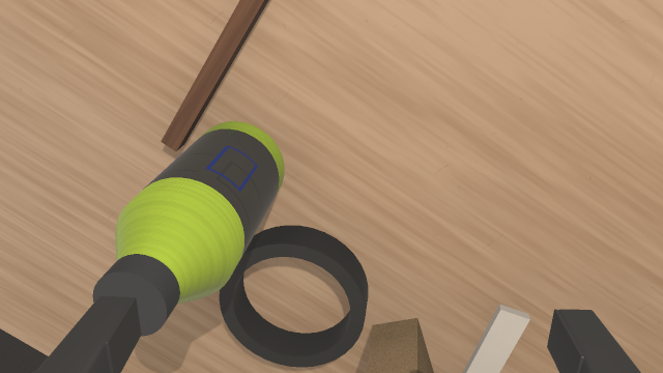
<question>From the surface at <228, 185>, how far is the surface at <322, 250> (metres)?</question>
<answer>0.093 metres.</answer>
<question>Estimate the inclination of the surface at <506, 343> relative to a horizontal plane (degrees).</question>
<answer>0°.</answer>
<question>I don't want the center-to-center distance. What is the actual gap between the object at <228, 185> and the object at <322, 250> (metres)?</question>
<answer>0.017 metres.</answer>
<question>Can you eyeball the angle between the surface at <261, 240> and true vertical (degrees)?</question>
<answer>0°.</answer>
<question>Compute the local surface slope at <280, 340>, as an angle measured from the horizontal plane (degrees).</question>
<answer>90°.</answer>
